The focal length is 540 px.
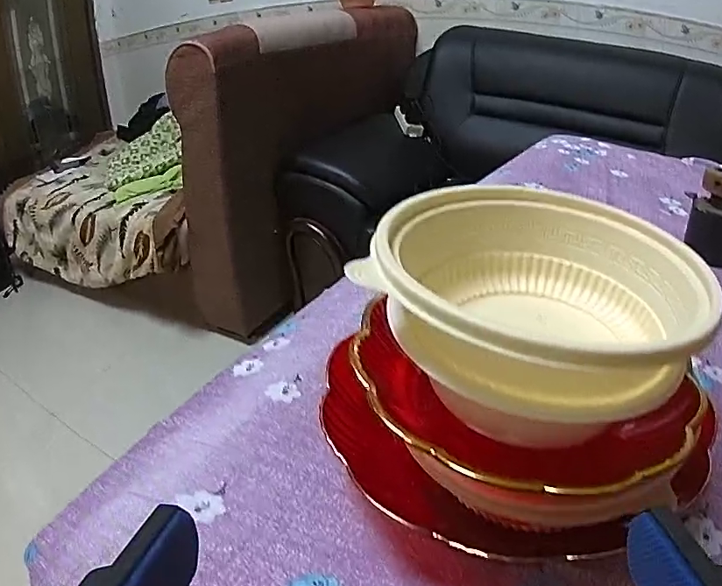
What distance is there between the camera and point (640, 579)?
0.093m

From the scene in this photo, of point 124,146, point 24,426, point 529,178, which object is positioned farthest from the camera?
point 124,146

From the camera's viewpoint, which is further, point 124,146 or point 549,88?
point 124,146

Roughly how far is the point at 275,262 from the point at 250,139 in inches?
15.73

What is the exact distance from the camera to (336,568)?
22.5 cm

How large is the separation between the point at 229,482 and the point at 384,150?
1394 mm

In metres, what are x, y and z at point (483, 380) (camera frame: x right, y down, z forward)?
(0.043, 0.031, 0.185)

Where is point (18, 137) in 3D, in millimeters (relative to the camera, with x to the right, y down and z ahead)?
(-1988, -950, 2576)

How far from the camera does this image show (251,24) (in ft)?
4.255

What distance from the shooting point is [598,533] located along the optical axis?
0.608ft

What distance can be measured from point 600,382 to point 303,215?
1394 mm

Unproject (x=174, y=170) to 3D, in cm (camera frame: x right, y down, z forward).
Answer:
(-68.5, -45.8, 186.5)

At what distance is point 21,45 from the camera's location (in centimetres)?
240.3

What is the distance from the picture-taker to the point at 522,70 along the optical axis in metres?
1.554

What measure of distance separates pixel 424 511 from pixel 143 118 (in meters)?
2.742

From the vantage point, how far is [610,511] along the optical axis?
184mm

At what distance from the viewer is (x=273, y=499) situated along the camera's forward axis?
0.261 metres

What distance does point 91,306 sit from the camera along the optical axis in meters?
2.007

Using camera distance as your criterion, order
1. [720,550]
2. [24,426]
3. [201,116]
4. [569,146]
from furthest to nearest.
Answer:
[24,426], [201,116], [569,146], [720,550]

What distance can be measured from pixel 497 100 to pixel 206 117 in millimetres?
898

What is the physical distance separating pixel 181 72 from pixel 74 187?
1080 mm

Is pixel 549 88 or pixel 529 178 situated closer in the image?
pixel 529 178

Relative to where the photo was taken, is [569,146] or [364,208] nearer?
[569,146]
